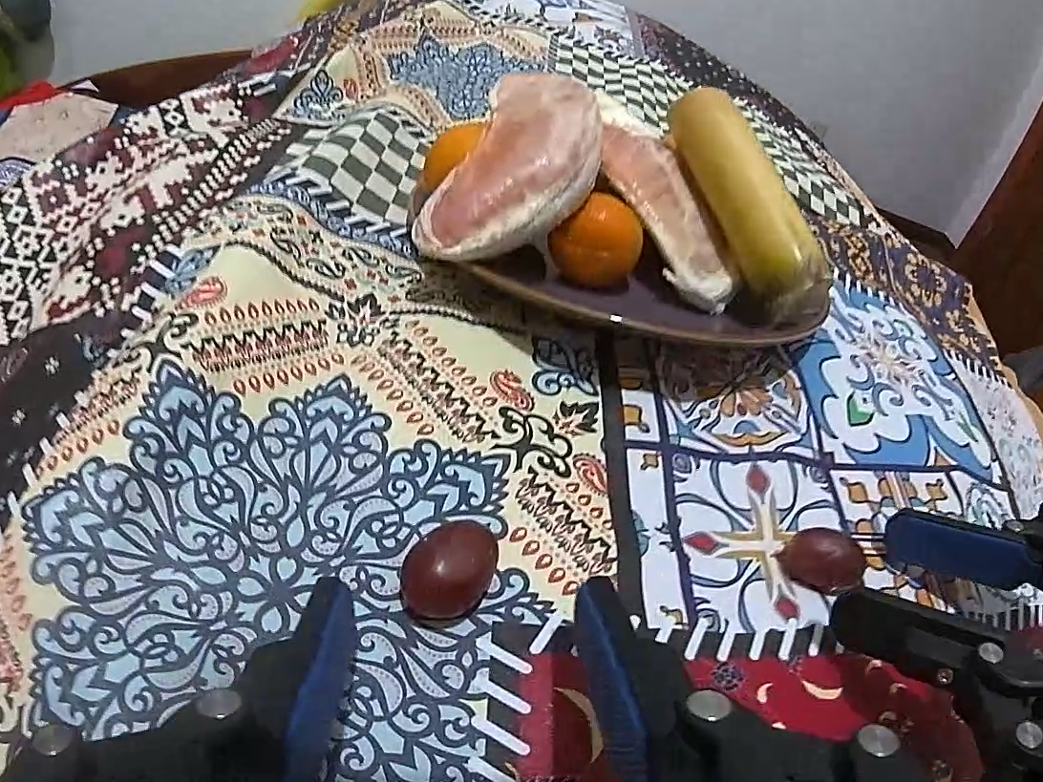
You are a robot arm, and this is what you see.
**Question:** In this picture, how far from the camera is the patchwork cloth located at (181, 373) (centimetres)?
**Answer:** around 15.0 centimetres

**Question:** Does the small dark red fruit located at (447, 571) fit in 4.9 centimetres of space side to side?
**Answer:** yes

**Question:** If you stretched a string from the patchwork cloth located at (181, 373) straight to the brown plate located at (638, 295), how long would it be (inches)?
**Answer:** around 6.7 inches

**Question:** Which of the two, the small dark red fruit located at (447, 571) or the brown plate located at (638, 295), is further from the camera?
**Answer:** the brown plate

